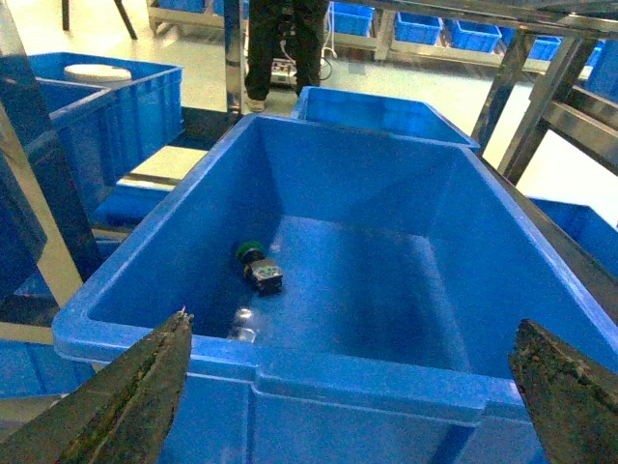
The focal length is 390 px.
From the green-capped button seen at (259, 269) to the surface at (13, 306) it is 29.0 cm.
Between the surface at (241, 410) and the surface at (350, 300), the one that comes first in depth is the surface at (241, 410).
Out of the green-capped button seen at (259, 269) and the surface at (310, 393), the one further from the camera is the green-capped button seen at (259, 269).
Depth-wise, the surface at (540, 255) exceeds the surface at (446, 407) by 15.0 cm.
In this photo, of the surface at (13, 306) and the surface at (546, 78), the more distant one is the surface at (546, 78).
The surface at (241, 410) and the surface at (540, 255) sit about 28.4 cm from each other.
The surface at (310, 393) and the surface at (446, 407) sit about 6.9 cm from each other.
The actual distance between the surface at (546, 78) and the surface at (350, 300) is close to 77.3 cm.
